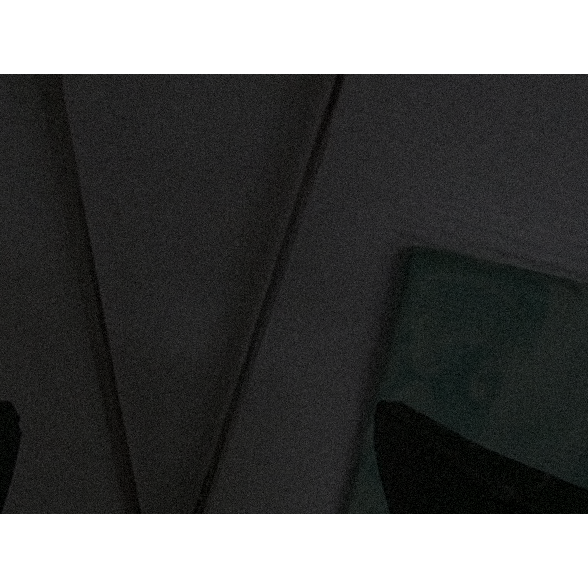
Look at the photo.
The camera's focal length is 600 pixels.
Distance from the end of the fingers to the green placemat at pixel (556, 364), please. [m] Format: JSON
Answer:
{"answer_m": 0.150}
